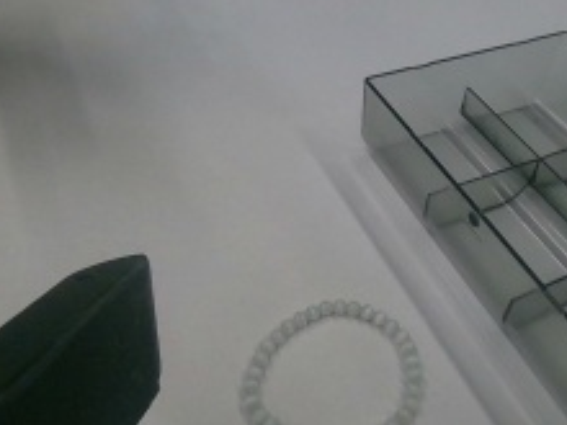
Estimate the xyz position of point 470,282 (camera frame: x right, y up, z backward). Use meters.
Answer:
(0.079, -0.029, -0.228)

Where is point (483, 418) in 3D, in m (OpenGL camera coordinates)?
(0.072, -0.074, -0.191)

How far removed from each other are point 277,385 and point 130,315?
0.426ft

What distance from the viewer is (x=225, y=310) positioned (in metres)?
0.23

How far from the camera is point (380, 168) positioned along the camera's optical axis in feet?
0.91

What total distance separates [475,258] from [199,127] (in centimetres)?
16.4

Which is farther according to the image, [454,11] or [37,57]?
[454,11]

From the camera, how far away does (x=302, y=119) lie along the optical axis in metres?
0.31

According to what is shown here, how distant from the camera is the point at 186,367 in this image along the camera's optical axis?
0.21 meters

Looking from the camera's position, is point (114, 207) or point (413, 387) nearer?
point (413, 387)

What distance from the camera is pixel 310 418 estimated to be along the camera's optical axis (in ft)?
0.64

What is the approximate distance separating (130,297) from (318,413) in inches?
5.12

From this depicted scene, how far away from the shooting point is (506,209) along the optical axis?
0.845 ft

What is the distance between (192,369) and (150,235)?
7.1 cm

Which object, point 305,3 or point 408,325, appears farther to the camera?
point 305,3

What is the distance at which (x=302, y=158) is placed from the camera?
0.29 meters

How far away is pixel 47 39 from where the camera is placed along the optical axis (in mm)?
366

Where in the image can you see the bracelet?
(333, 382)
